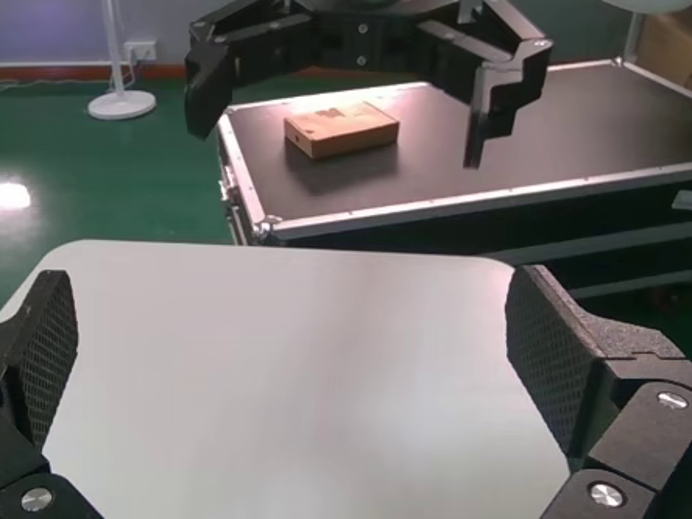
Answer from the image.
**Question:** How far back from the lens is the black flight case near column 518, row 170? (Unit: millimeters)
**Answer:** 1627mm

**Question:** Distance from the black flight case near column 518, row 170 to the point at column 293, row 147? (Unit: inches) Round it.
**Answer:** 21in

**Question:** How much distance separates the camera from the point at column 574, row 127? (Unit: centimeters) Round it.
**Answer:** 187cm

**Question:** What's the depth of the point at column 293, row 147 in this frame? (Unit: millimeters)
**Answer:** 1656mm

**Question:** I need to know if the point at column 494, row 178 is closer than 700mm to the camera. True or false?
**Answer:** False

